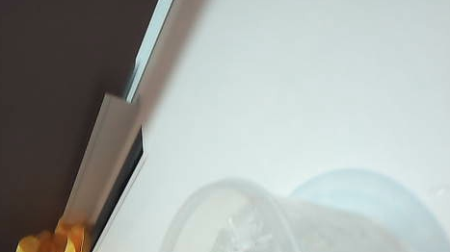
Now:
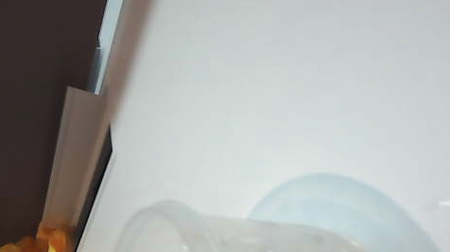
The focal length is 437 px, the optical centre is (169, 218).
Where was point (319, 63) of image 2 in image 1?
[350, 82]
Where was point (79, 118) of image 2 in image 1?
[112, 121]
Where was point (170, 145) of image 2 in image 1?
[205, 147]
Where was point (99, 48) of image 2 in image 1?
[135, 64]
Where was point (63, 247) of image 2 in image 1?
[81, 242]
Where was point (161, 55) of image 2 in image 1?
[201, 69]
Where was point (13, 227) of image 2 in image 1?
[33, 221]
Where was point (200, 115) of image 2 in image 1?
[238, 122]
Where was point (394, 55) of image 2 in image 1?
[411, 79]
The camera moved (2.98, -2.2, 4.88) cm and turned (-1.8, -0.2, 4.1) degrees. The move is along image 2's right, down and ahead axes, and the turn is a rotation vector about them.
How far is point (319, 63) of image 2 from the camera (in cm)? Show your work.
Same point in image 1: (350, 82)
Lens distortion: small
With the camera's turn undone = (350, 82) rotated by (1.8, 0.2, -4.1) degrees = (343, 54)
Parallax in x = 343 − 319 = 24 px
Pixels from centre = 343 − 169 = 174 px
Depth = (focal length × move right − pixels from centre × move ahead) / parallax = (437 × 2.98 − 174 × 4.88) / 24 = (1302.26 − 849.12) / 24 = 453.14 / 24 = 18.9 cm
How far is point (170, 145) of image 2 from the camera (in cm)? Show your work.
Same point in image 1: (205, 147)
Lens distortion: small
With the camera's turn undone = (205, 147) rotated by (1.8, 0.2, -4.1) degrees = (201, 130)
Parallax in x = 201 − 170 = 31 px
Pixels from centre = 201 − 169 = 32 px
Depth = (focal length × move right − pixels from centre × move ahead) / parallax = (437 × 2.98 − 32 × 4.88) / 31 = (1302.26 − 156.16) / 31 = 1146.1 / 31 = 37.0 cm
